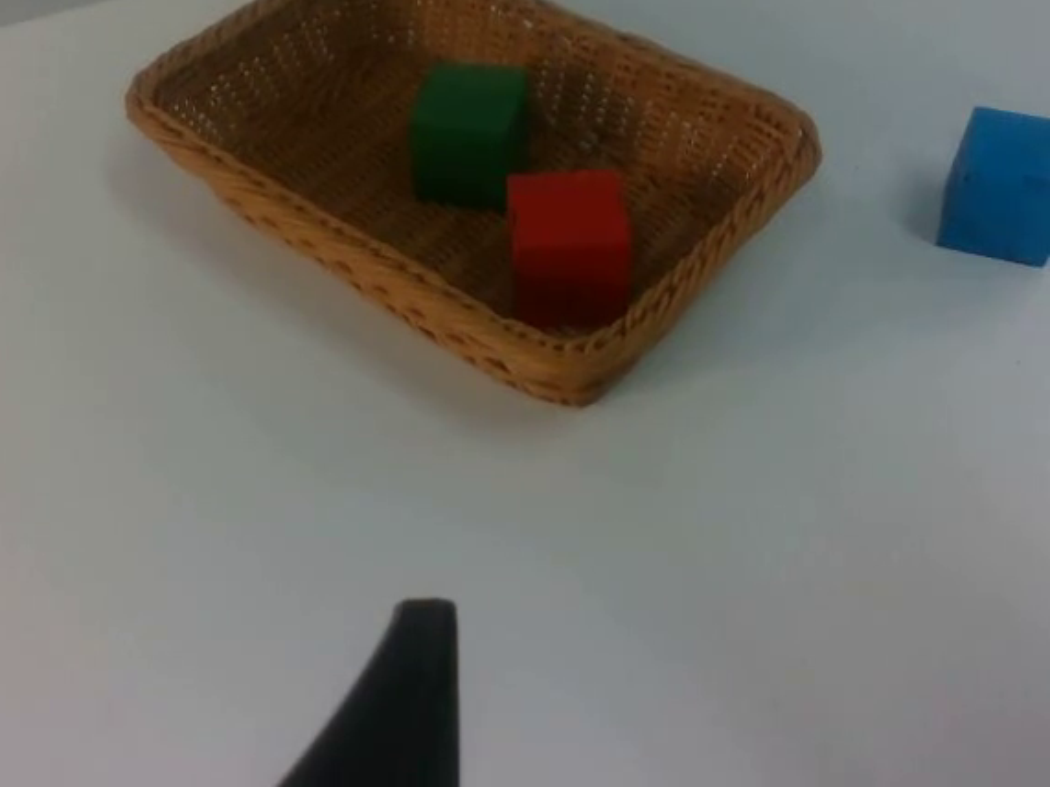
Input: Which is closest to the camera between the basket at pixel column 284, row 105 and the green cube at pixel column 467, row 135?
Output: The nearer one is the green cube.
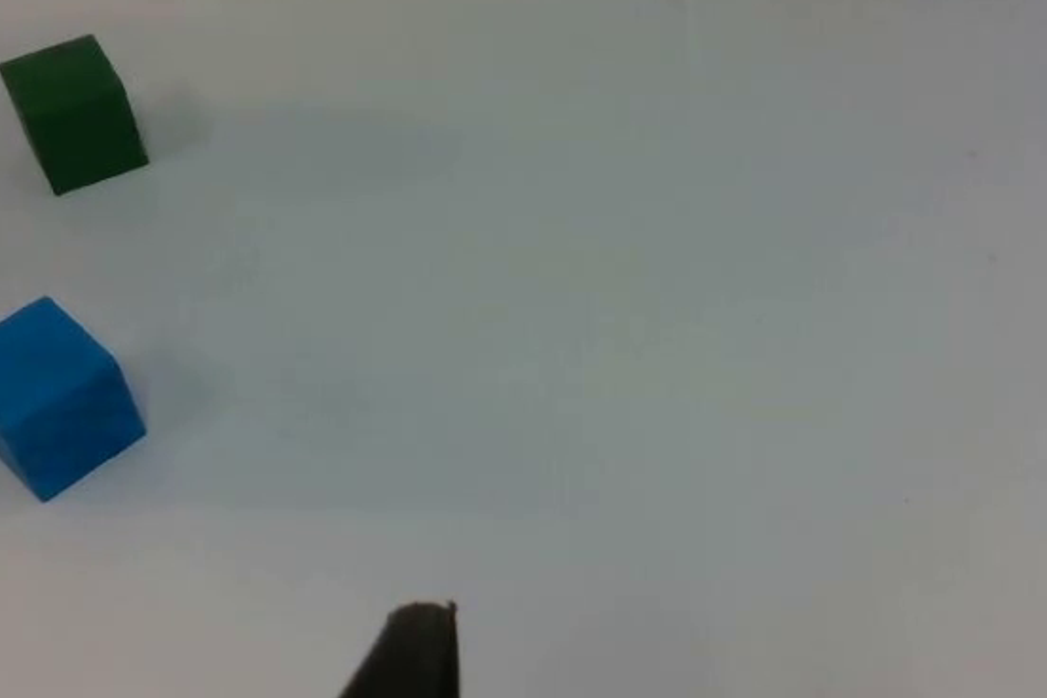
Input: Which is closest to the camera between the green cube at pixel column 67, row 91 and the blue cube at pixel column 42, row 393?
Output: The nearer one is the blue cube.
